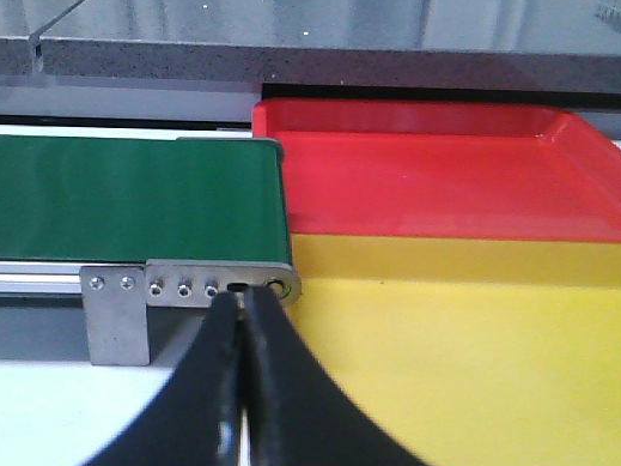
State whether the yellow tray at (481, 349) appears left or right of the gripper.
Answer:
right
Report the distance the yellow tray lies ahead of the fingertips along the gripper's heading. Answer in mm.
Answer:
192 mm
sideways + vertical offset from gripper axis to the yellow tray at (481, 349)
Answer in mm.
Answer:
right 136 mm and down 147 mm
